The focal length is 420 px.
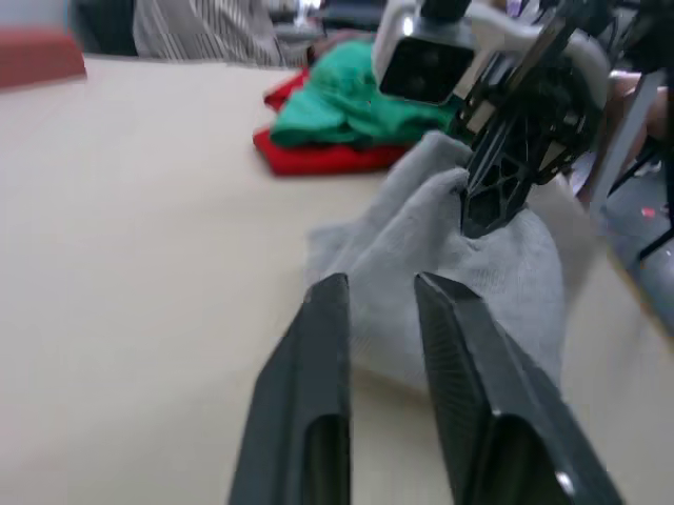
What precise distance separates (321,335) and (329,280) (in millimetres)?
24

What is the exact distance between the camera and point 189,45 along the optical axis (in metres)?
0.861

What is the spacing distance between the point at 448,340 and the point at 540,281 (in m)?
0.081

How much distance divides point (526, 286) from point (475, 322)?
0.075 meters

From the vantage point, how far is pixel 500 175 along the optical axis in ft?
0.561

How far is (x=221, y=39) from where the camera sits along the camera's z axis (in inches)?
33.53

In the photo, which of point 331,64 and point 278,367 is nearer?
point 278,367

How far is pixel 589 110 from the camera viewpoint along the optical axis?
19.6 centimetres

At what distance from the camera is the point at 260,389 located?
0.063 metres

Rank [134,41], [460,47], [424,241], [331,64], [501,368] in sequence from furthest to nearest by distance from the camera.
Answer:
1. [134,41]
2. [331,64]
3. [460,47]
4. [424,241]
5. [501,368]

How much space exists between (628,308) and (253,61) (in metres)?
0.831

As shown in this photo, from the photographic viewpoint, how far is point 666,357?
183 millimetres

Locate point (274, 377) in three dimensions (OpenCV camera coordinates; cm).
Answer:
(-1.0, 1.9, 6.3)

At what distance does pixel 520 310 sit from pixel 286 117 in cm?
26.4

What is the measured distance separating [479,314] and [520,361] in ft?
0.037

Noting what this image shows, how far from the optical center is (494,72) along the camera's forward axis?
8.03 inches

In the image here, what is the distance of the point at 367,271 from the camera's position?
0.423 ft

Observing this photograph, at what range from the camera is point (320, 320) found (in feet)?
0.233

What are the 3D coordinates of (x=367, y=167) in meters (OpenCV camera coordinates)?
(0.024, -0.066, 0.330)

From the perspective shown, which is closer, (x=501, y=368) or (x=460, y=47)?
(x=501, y=368)

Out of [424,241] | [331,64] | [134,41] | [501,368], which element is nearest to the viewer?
[501,368]

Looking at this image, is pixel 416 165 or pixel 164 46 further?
pixel 164 46

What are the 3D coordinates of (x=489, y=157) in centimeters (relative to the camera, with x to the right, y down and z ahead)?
(6.5, -4.0, 17.7)
